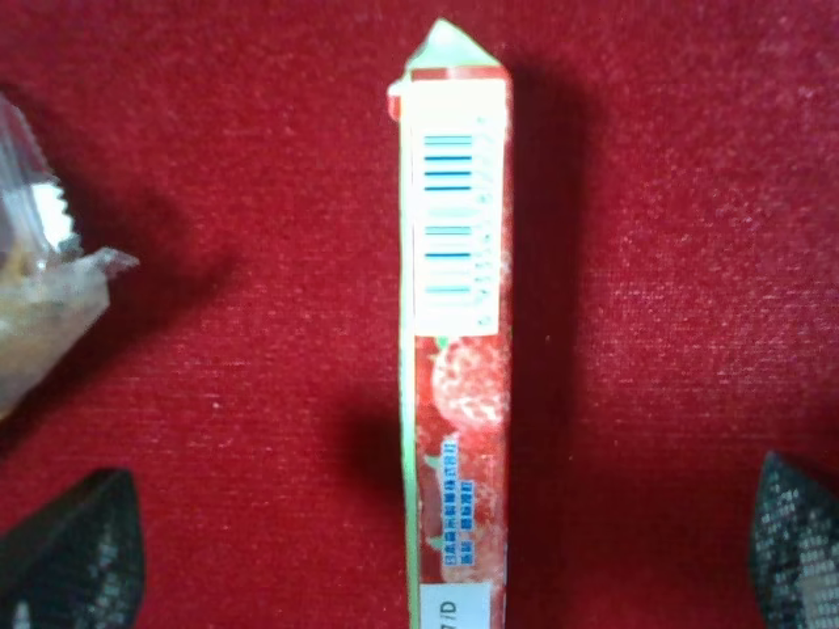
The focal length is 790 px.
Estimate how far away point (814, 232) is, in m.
0.143
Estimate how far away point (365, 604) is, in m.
0.181
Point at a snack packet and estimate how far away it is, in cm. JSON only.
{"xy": [450, 104], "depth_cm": 11.1}
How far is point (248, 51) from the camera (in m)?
0.140
